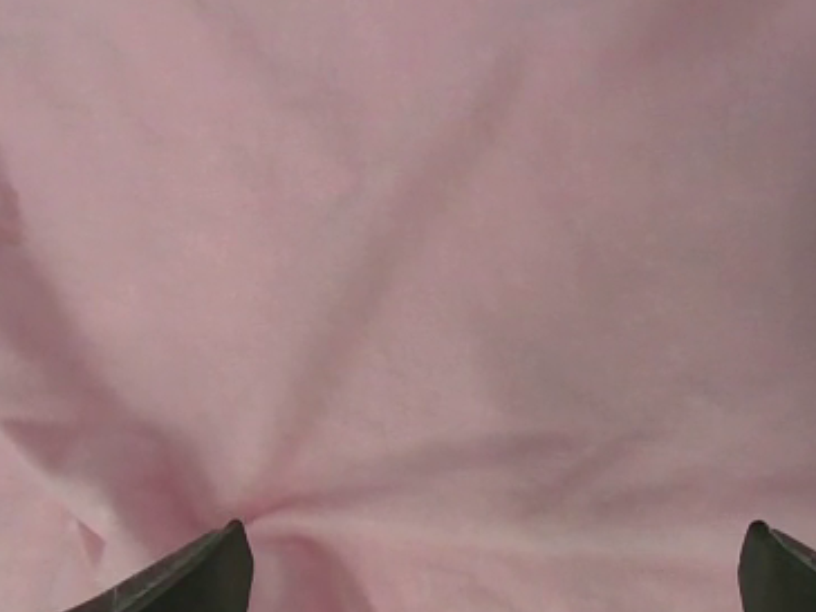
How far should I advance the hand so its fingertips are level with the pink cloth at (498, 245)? 8.2cm.
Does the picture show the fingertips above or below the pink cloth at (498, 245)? Below.
